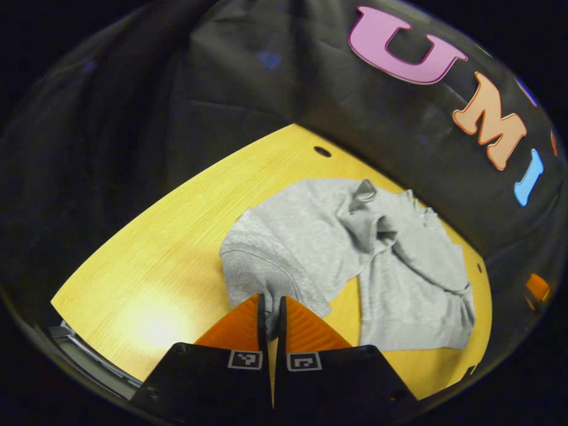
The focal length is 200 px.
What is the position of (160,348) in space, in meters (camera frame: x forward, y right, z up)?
(0.105, -0.105, -0.132)

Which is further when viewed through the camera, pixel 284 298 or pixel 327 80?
pixel 327 80

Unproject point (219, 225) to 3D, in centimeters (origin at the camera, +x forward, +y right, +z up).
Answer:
(22.7, -7.7, -1.7)

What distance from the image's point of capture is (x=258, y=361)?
0.193ft

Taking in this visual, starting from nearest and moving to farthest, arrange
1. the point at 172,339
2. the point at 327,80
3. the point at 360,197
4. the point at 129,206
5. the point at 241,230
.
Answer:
the point at 172,339
the point at 241,230
the point at 360,197
the point at 327,80
the point at 129,206

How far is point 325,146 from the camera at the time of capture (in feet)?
1.753

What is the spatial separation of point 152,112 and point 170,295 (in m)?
0.541

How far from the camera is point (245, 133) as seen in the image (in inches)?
22.15

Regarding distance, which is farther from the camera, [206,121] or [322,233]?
[206,121]

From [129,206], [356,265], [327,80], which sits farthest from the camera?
[129,206]

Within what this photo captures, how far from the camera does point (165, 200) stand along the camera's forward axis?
0.720 ft

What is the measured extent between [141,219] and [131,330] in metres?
0.141

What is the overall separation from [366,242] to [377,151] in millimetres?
411

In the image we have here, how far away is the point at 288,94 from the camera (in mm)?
485

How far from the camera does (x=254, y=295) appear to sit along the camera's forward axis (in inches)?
5.38

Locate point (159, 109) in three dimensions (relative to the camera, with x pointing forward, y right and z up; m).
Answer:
(0.407, -0.350, 0.339)

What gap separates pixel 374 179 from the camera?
0.512 m

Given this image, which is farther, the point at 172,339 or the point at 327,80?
the point at 327,80

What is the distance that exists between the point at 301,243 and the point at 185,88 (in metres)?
0.562

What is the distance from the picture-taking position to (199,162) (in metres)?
0.606

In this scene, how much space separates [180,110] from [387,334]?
74.0cm

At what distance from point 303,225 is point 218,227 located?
0.116 m

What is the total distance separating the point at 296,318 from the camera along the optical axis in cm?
10.8
